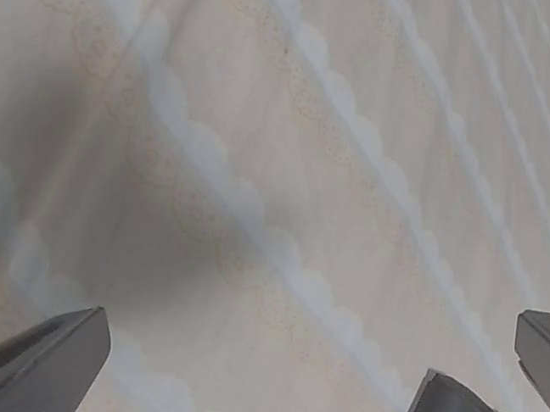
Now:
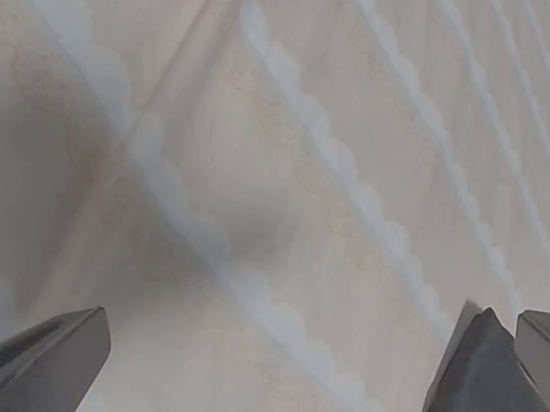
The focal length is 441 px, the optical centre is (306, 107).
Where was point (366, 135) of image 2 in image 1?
[311, 215]
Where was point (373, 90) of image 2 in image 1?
[323, 162]
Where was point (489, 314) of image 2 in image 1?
[451, 385]
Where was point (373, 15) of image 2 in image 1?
[324, 74]
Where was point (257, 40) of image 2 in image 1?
[173, 122]
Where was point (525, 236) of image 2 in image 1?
[506, 292]
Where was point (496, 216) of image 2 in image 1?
[471, 278]
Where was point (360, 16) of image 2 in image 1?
[308, 77]
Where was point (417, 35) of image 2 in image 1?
[380, 89]
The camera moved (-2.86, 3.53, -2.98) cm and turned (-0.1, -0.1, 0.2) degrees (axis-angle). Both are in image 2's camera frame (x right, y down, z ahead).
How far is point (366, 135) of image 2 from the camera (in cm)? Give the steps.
Match in image 1: (311, 215)
Lens distortion: small
Without the rotation = (311, 215) rotated by (0.1, 0.1, -0.2) degrees = (312, 214)
Shift in y = 214 − 135 = 79 px
Pixels from centre = 214 − 107 = 107 px
Depth = (focal length × move down − pixels from centre × move ahead) / shift = (441 × 3.53 − 107 × (-2.98)) / 79 = (1556.73 − (-318.86)) / 79 = 1875.59 / 79 = 23.7 cm
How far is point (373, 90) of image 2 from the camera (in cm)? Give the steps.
Match in image 1: (323, 162)
Lens distortion: small
Without the rotation = (323, 162) rotated by (0.1, 0.1, -0.2) degrees = (324, 161)
Shift in y = 161 − 90 = 71 px
Pixels from centre = 161 − 107 = 54 px
Depth = (focal length × move down − pixels from centre × move ahead) / shift = (441 × 3.53 − 54 × (-2.98)) / 71 = (1556.73 − (-160.92)) / 71 = 1717.65 / 71 = 24.2 cm
